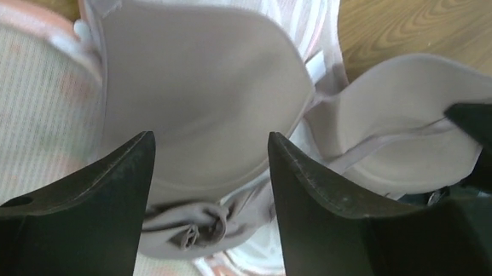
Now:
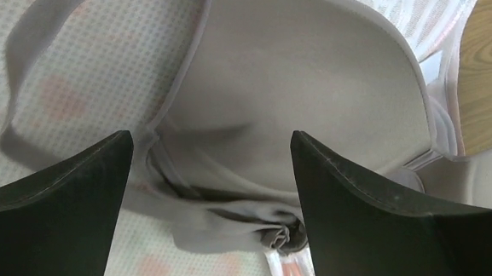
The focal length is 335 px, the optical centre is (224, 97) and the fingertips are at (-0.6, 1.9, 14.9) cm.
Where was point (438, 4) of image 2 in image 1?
[304, 12]
